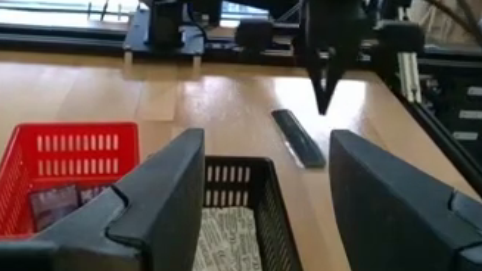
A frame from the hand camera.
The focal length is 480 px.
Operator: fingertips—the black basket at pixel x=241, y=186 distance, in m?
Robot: Looks like 0.341 m.
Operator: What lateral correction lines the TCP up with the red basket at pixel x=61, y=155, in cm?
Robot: For the red basket at pixel x=61, y=155: 16.4 cm left.
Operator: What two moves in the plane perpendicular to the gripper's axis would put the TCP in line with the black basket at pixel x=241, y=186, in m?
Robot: In the end effector's frame, pointing the fingers straight at the black basket at pixel x=241, y=186 calls for a shift of 0.007 m right and 0.198 m down.
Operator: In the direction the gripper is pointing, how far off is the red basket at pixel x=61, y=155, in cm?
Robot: Around 30.2 cm forward.
